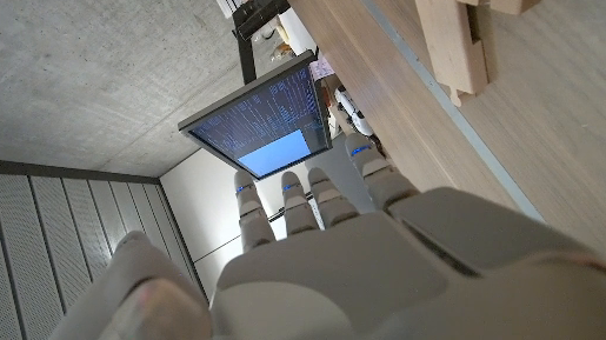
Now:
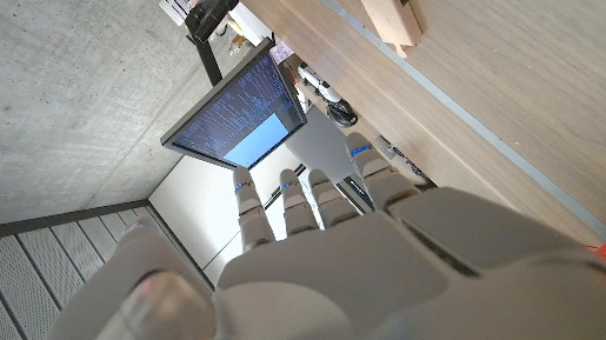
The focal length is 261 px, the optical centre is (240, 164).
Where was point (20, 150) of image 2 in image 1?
[51, 97]
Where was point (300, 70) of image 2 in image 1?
[337, 92]
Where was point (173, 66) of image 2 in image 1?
[213, 57]
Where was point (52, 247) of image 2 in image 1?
[58, 198]
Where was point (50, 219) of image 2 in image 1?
[63, 171]
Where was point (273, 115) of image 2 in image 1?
[298, 131]
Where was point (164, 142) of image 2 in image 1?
[181, 128]
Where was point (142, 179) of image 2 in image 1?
[158, 158]
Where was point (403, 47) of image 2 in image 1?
[459, 93]
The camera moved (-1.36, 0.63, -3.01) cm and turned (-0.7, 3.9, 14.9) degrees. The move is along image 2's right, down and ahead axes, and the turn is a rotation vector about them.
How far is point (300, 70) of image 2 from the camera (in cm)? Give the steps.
Same point in image 1: (337, 92)
Lens distortion: small, but non-square pixels can throw off triangulation
Estimated depth ≈ 79.9 cm
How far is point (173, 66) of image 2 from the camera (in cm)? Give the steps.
Same point in image 1: (213, 57)
Lens distortion: small, but non-square pixels can throw off triangulation
Estimated depth ≈ 156.3 cm
